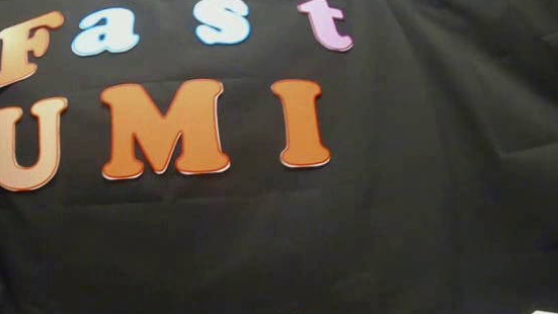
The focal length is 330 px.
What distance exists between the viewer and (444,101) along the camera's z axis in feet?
4.019

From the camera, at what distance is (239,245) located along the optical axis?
3.081ft

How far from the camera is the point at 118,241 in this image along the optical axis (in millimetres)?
855

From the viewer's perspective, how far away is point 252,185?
987 millimetres

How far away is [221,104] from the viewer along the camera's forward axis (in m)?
1.025

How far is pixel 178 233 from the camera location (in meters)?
0.899

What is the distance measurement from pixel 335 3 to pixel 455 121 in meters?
0.773

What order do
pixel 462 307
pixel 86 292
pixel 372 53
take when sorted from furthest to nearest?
pixel 372 53
pixel 462 307
pixel 86 292

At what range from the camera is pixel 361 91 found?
1.202 m

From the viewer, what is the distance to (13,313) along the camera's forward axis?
741mm

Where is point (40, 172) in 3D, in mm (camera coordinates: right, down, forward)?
(-728, 37, 831)

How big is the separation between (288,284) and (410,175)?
1.965ft

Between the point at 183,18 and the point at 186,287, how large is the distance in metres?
1.077

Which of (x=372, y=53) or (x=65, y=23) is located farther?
(x=372, y=53)

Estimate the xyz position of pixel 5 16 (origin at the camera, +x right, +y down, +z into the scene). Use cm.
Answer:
(-110.9, -77.4, 95.3)

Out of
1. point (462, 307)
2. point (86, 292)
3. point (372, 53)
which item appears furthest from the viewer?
point (372, 53)

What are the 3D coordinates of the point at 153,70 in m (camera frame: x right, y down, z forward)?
(-0.394, -0.337, 1.003)

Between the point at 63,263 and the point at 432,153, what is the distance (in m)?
1.346

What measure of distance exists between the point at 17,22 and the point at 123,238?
113.3cm

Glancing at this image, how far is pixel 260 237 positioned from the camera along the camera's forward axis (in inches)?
37.71

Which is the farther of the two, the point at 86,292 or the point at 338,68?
the point at 338,68

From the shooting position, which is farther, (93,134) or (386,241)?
(386,241)

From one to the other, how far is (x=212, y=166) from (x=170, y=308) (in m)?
0.512
